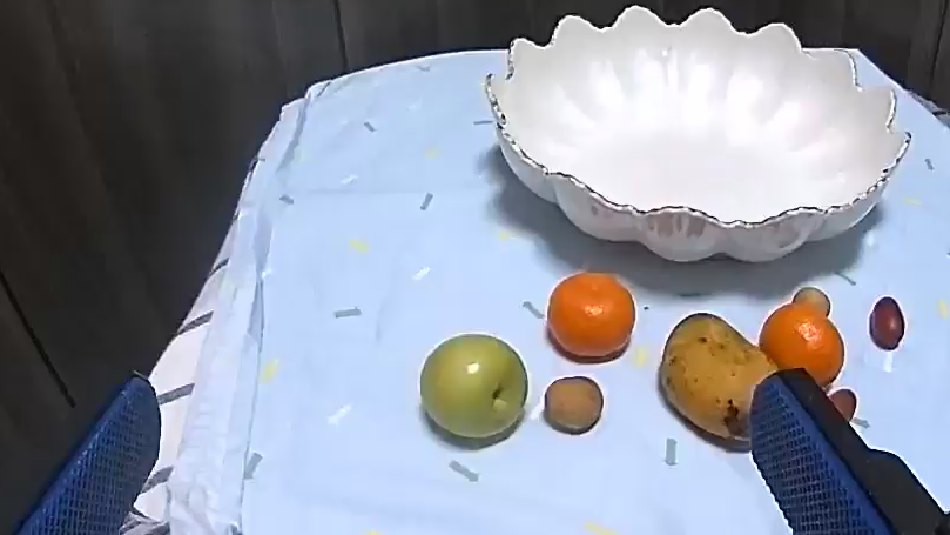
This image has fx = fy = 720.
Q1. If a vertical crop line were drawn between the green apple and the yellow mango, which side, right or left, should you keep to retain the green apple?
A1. Left

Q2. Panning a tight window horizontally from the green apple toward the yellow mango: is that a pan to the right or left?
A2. Right

